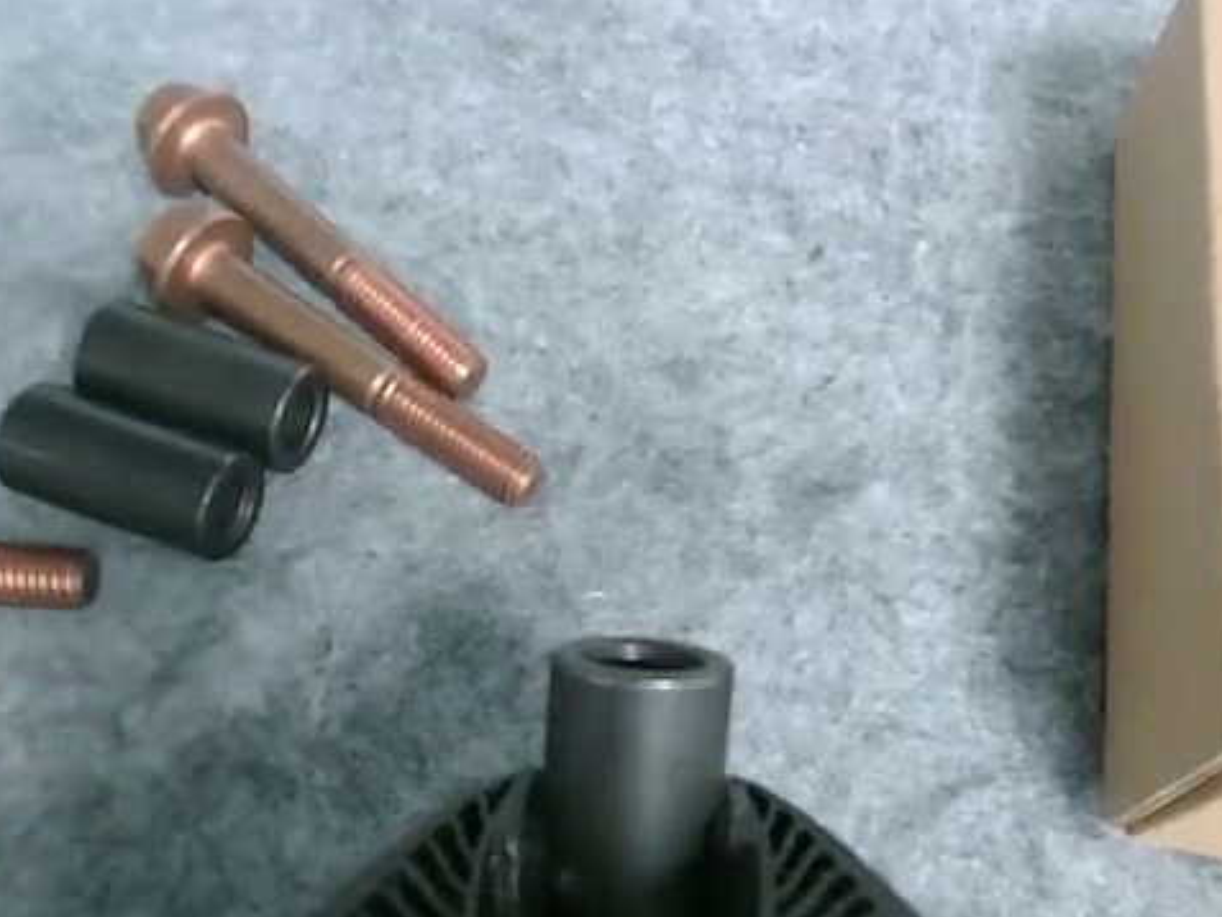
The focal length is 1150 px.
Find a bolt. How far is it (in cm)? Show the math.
Location: (193, 129)
Edges: (149, 96), (446, 393)
Size in pixels = √((446 - 149)² + (393 - 96)²) = 420 px
Physical size ≈ 7.1 cm
Distance = focal length × physical size / size in pixels = 1150 × 7.1 / 420 = 19.4 cm
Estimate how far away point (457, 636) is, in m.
0.17
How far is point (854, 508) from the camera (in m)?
0.19
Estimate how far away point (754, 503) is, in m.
0.19
